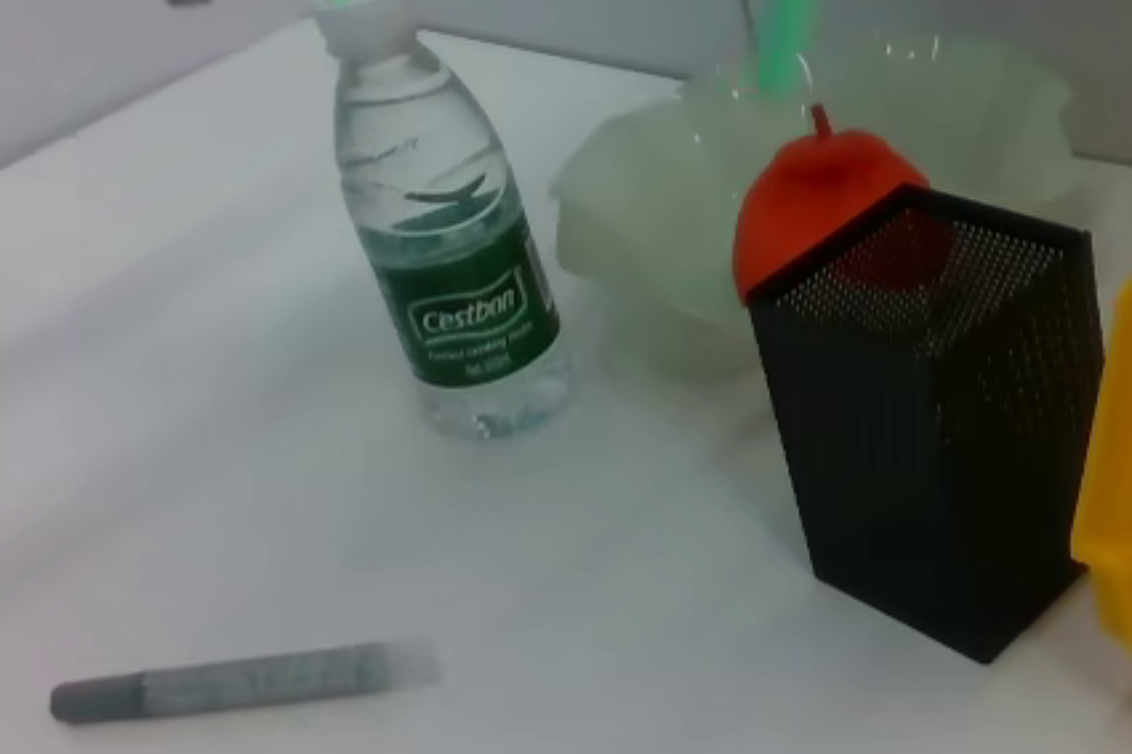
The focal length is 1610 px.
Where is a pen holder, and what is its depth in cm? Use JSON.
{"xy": [936, 424], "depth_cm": 42.5}
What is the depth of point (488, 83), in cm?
93.3
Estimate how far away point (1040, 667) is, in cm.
46.6
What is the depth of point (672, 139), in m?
0.718
